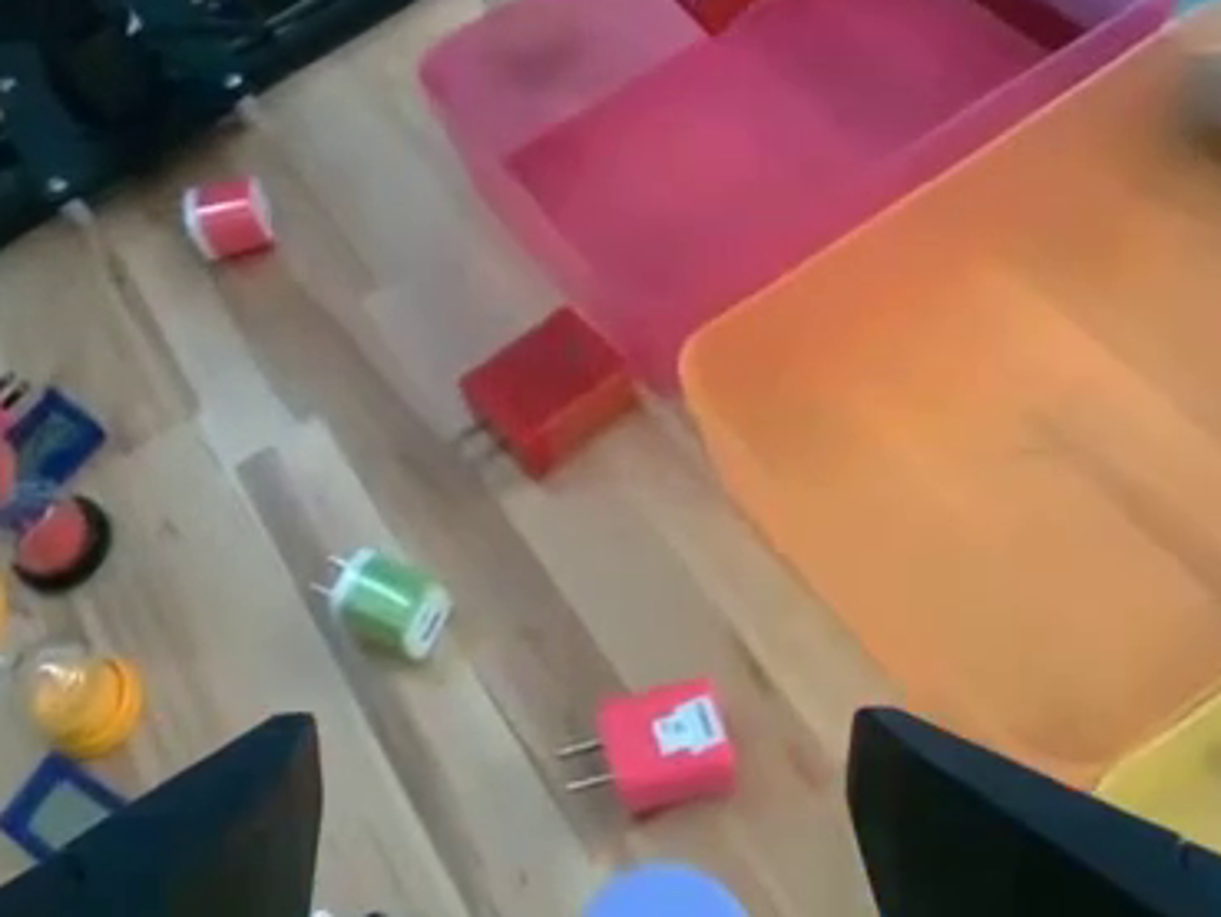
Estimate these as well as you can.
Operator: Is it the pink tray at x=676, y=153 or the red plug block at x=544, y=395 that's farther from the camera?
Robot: The pink tray
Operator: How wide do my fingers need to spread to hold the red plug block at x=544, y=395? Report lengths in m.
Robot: Approx. 0.057 m
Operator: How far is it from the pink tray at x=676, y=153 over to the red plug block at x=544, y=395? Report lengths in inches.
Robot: Approx. 6.3 in
